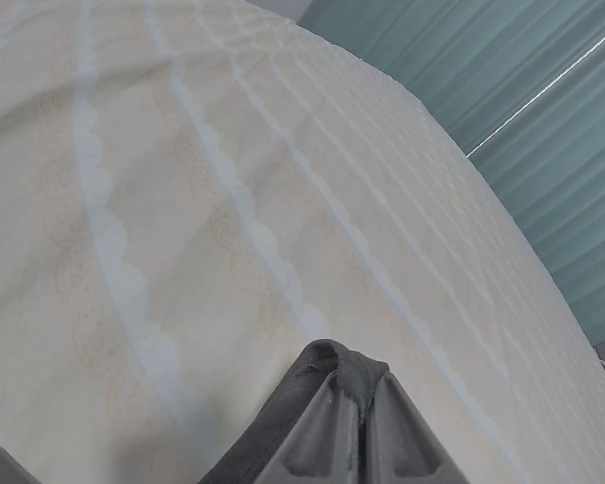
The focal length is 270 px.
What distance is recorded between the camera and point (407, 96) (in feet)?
2.719

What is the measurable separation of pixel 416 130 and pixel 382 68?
1.154 metres

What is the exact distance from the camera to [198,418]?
0.092 meters

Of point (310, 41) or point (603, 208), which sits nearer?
point (310, 41)

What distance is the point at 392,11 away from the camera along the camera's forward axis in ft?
4.056

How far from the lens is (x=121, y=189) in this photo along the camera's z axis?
12.5 cm

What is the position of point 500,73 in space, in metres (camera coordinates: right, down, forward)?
(0.950, -0.866, 0.952)

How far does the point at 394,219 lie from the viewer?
25.8cm

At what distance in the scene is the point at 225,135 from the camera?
0.621 ft

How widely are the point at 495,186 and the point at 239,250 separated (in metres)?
1.433

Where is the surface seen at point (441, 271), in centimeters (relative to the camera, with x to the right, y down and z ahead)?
(14.5, 3.2, 25.4)

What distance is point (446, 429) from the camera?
142 millimetres

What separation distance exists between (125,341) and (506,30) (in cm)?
171.3

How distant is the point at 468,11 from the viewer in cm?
94.8

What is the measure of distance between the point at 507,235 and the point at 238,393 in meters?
0.744

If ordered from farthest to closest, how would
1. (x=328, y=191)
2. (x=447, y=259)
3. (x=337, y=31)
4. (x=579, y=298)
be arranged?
(x=337, y=31)
(x=579, y=298)
(x=447, y=259)
(x=328, y=191)

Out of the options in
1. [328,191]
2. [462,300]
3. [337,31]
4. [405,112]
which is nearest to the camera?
[328,191]

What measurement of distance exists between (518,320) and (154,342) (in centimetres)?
44.2

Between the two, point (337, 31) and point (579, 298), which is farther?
point (337, 31)

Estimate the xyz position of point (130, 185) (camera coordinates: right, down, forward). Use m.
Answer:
(-0.090, -0.029, 0.129)

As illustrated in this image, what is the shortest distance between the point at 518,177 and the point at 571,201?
0.998 feet

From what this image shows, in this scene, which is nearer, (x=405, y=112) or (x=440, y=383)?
(x=440, y=383)

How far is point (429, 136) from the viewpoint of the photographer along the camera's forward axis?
0.636 m
